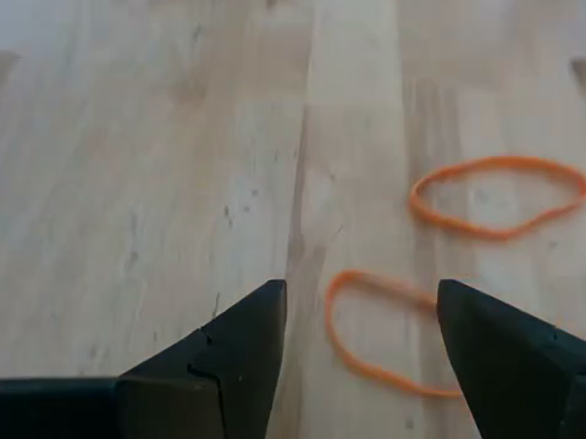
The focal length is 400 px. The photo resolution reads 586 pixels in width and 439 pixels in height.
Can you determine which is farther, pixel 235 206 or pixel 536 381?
pixel 235 206

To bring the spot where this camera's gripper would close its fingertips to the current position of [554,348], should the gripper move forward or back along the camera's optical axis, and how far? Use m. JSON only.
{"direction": "back", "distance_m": 0.046}

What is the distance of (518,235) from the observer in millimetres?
148

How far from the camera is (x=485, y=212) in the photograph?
0.504 feet

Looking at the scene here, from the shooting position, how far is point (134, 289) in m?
0.140

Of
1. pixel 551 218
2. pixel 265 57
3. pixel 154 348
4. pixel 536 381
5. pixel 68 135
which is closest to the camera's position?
pixel 536 381

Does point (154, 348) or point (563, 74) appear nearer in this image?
point (154, 348)

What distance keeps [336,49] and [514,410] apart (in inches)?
7.30

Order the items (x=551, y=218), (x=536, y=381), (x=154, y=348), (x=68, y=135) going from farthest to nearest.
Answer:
1. (x=68, y=135)
2. (x=551, y=218)
3. (x=154, y=348)
4. (x=536, y=381)

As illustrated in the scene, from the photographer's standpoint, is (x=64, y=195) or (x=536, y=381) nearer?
(x=536, y=381)

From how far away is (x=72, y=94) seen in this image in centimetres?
18.9

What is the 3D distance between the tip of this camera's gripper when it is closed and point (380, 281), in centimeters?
3.4

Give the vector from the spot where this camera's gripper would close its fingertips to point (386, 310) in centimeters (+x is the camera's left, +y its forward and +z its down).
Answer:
(-1.3, 2.6, 1.1)

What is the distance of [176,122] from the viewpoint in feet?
0.589

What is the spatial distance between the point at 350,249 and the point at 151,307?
2.84 inches

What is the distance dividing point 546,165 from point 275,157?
119 mm

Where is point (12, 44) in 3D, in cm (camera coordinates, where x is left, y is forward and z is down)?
(13.7, 20.6, -8.6)

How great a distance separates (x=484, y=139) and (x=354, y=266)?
0.089 metres

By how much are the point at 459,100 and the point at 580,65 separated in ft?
0.261

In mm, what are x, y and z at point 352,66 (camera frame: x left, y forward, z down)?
(-30, 198, -77)

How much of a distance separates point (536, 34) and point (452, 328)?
20.4cm

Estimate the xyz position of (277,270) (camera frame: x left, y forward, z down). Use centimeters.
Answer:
(0.5, 14.3, 1.8)

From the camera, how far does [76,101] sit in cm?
18.6

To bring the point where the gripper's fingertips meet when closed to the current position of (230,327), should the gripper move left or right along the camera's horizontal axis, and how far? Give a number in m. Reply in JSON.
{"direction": "left", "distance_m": 0.031}

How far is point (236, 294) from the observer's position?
139 millimetres

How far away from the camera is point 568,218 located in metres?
0.151

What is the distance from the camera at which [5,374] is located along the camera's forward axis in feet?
0.417
